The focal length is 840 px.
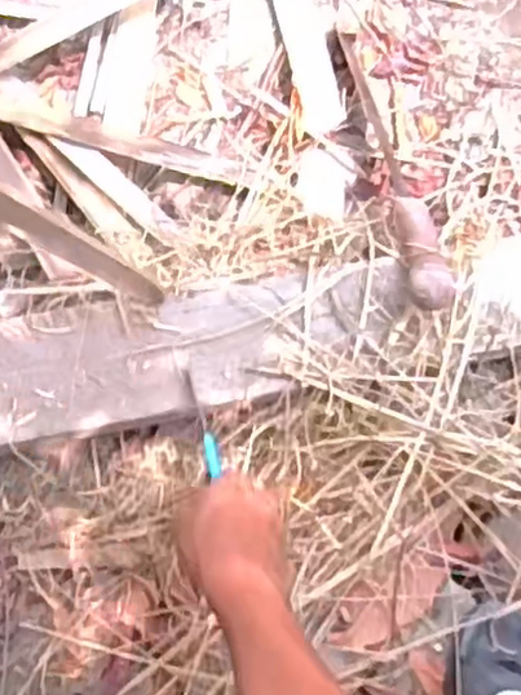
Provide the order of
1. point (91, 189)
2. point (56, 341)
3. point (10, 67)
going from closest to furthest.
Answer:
point (56, 341) < point (91, 189) < point (10, 67)

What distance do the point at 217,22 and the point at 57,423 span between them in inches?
20.40

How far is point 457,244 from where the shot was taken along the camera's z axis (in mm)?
743

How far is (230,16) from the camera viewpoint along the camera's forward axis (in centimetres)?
93.6

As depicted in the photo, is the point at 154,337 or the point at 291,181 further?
the point at 291,181

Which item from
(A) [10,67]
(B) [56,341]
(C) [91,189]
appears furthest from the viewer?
(A) [10,67]

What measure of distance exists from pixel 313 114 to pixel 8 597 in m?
0.541

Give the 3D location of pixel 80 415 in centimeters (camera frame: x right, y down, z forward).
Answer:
(-14.5, 5.4, 68.3)

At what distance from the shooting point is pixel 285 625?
0.477 m

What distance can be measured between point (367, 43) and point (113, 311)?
17.88 inches

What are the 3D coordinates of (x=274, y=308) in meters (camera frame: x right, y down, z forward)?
(0.011, -0.034, 0.714)

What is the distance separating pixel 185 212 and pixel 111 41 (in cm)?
23.0

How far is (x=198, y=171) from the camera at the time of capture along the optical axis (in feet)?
2.748

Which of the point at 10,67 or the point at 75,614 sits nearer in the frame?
the point at 75,614

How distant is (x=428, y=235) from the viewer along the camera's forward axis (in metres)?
0.727

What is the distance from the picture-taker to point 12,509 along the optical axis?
0.765m

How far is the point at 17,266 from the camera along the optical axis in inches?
33.10

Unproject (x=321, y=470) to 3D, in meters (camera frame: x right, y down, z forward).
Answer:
(0.050, 0.102, 0.739)

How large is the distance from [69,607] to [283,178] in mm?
444

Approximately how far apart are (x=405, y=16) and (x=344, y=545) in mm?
583

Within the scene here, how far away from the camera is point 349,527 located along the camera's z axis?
0.751 metres

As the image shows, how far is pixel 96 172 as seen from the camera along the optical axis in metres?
0.817

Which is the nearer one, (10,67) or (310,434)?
(310,434)
